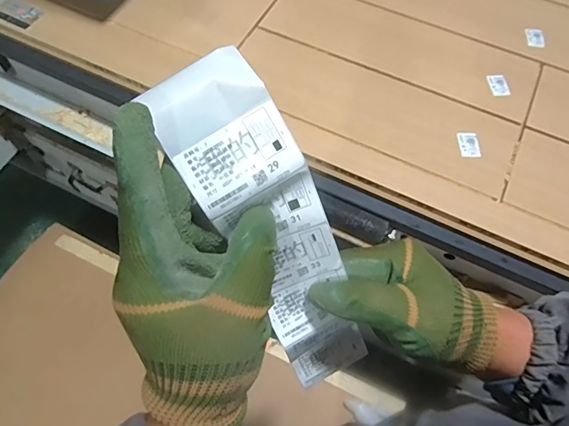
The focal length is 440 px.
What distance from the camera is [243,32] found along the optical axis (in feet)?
3.592

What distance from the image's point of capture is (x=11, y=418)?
1357 mm

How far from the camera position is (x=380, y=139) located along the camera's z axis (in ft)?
3.058

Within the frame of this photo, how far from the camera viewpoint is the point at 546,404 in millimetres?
300

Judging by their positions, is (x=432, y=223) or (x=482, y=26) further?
(x=482, y=26)

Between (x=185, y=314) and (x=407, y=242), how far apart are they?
16.5 centimetres

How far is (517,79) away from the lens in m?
1.035

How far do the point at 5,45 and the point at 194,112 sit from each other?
3.872 ft

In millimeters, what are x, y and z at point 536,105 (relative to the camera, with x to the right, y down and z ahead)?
(578, -247, 997)

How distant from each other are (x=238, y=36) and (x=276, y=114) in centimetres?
95.1

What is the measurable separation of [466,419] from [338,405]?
1.114 meters

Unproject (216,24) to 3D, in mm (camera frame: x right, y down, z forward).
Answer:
(-167, -467, 1075)

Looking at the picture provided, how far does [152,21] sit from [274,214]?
105.3cm

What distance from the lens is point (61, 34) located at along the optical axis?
103.7 cm

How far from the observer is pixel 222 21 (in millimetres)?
1077

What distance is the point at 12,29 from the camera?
1070 mm

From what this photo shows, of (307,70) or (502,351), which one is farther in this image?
(307,70)

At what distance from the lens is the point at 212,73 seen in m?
0.225

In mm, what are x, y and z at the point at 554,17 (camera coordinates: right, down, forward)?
(720, -521, 1161)

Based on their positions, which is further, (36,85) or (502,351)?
(36,85)

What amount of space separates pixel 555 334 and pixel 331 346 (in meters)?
0.160

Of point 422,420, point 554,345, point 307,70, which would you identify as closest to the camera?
point 554,345

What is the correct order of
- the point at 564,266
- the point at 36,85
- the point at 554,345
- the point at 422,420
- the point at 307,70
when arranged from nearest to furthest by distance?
the point at 554,345 < the point at 422,420 < the point at 564,266 < the point at 307,70 < the point at 36,85
